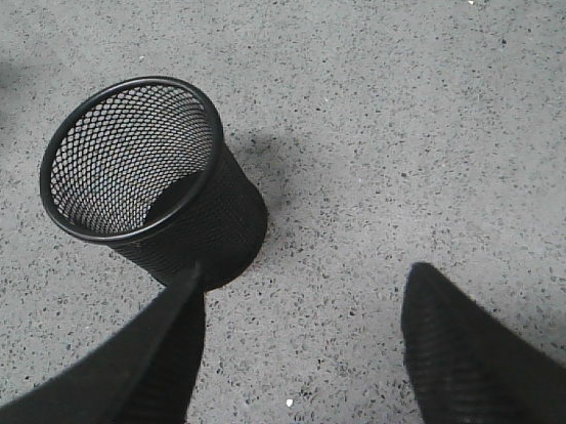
1. How wide is the bucket, for grasping purposes? Use a full sentence.
Side to side, the width of the bucket is about 8.4 centimeters.
2. how big is the bucket lengthwise
Use a full sentence.
In real life, the bucket is about 12.4 centimeters long.
